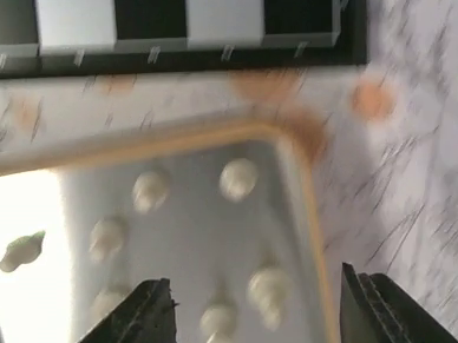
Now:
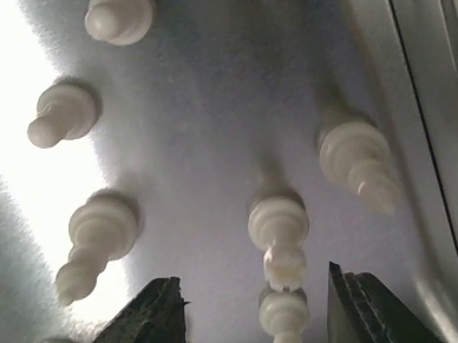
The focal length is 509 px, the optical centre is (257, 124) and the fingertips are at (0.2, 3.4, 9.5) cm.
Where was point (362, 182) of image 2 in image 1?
[269, 304]
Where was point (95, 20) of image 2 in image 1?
[137, 190]
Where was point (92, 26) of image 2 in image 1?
[135, 193]
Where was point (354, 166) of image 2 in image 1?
[267, 295]
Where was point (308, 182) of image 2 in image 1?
[242, 298]
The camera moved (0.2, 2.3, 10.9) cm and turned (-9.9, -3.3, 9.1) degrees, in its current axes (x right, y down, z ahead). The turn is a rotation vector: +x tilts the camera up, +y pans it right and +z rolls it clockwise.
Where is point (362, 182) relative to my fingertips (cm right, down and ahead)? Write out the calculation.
Match in image 1: (269, 304)
Lens distortion: small
Corrected for the turn = (269, 304) rotated by (9.9, 3.3, -9.1) degrees = (318, 205)
Parallax in x = 318 − 362 = -44 px
Pixels from centre = 318 − 257 = 61 px
Depth = (focal length × move right − pixels from centre × move ahead) ÷ parallax = (509 × 0.2 − 61 × 10.9) ÷ (-44) = (101.8 − 664.9) ÷ (-44) = -563.1 ÷ (-44) = 12.8 cm
Right of the camera = (x − centre x) × depth ÷ focal length = (362 − 257) × 12.8 ÷ 509 = 2.6 cm
Down from the camera = (y − centre y) × depth ÷ focal length = (182 − 124) × 12.8 ÷ 509 = 1.5 cm
Offset = (right, down, depth) − fingertips = (2.6, 1.5, 12.8) − (0.2, 3.4, 9.5) = (2.4, -1.9, 3.3) cm
Between the fingers? no
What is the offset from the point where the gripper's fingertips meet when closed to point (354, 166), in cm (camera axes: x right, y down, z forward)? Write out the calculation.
Match in image 1: (267, 295)
Lens distortion: small
Corrected for the turn = (267, 295) rotated by (9.9, 3.3, -9.1) degrees = (314, 197)
Parallax in x = 314 − 354 = -40 px
Pixels from centre = 314 − 257 = 57 px
Depth = (focal length × move right − pixels from centre × move ahead) ÷ parallax = (509 × 0.2 − 57 × 10.9) ÷ (-40) = (101.8 − 621.3) ÷ (-40) = -519.5 ÷ (-40) = 13.0 cm
Right of the camera = (x − centre x) × depth ÷ focal length = (354 − 257) × 13.0 ÷ 509 = 2.5 cm
Down from the camera = (y − centre y) × depth ÷ focal length = (166 − 124) × 13.0 ÷ 509 = 1.1 cm
Offset = (right, down, depth) − fingertips = (2.5, 1.1, 13.0) − (0.2, 3.4, 9.5) = (2.3, -2.3, 3.5) cm
Between the fingers? no
